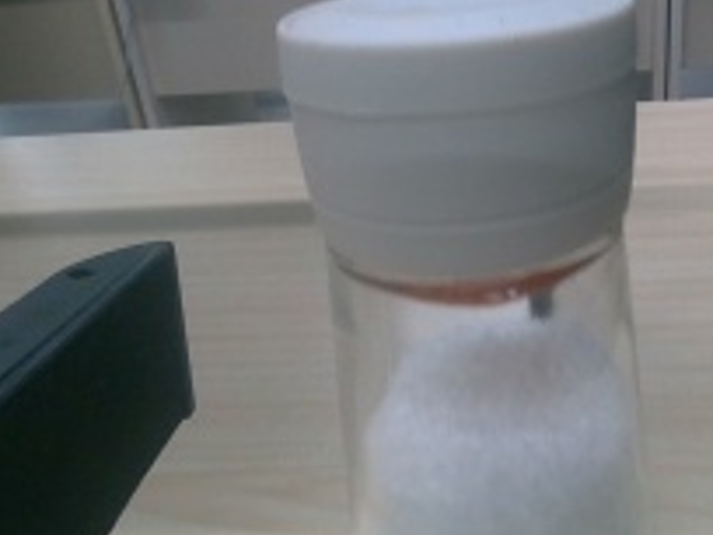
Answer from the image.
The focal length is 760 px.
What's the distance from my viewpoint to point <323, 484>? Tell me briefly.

Estimated at 0.205 metres.

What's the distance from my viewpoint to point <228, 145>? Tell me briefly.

Estimated at 0.472 metres.

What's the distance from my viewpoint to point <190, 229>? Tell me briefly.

Estimated at 0.368 metres.

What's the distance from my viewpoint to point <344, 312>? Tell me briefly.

Estimated at 0.121 metres.

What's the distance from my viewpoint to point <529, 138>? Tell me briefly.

Estimated at 0.091 metres.

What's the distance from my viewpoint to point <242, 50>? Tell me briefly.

Estimated at 1.678 metres.

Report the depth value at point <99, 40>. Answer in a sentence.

I'd say 1.729 metres.

